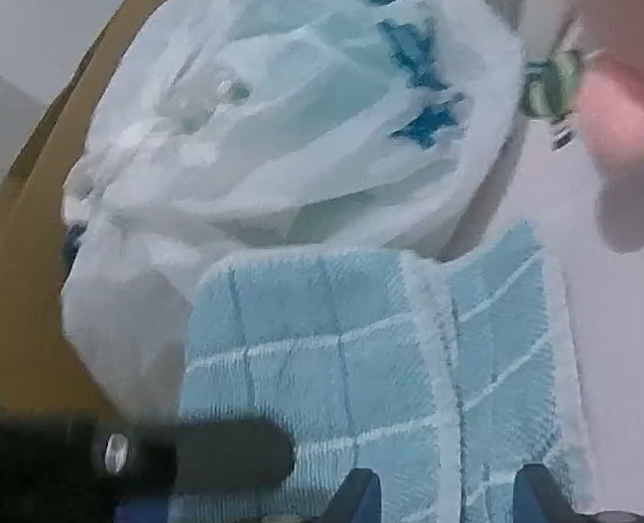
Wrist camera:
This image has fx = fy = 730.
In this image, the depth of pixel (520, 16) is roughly 257 mm.
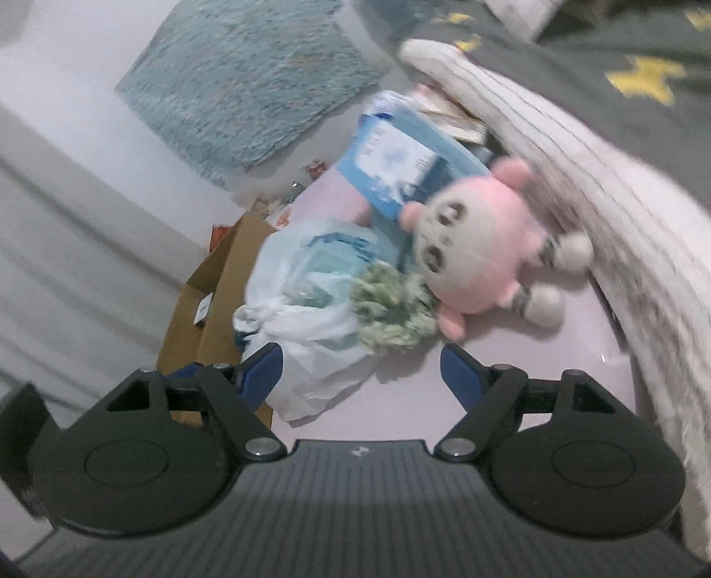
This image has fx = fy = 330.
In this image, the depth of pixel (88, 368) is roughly 1191 mm.
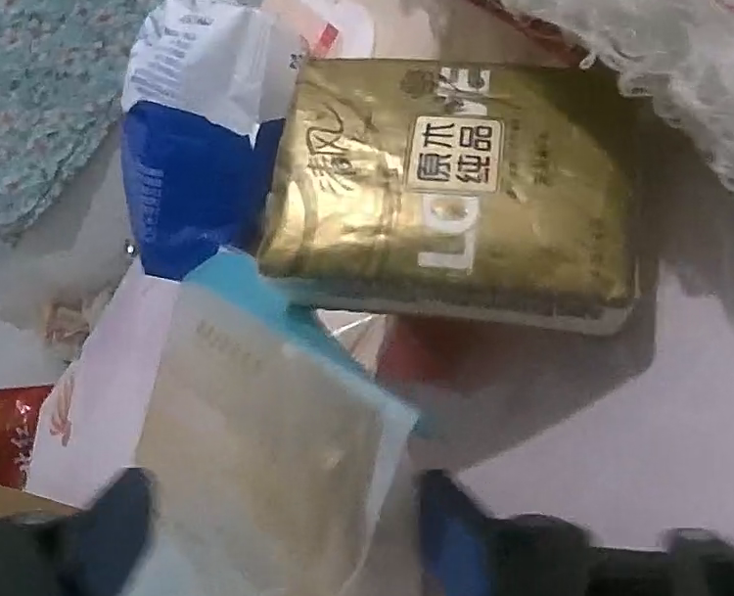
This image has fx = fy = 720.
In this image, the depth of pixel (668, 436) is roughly 127 mm.
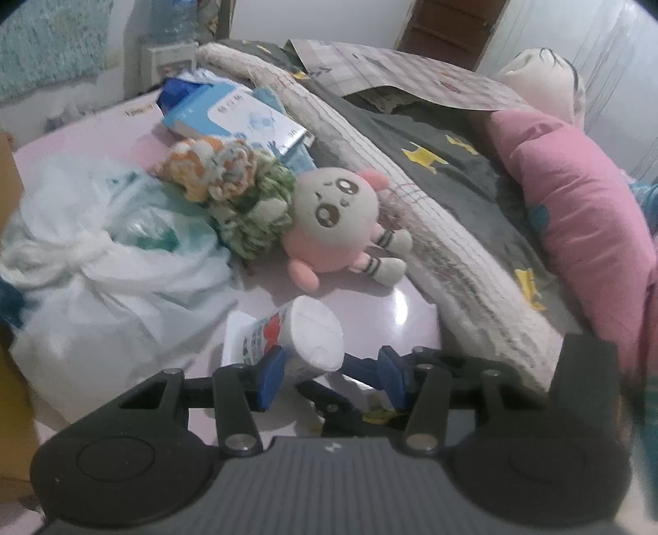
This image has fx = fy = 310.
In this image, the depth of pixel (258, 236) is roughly 259 mm.
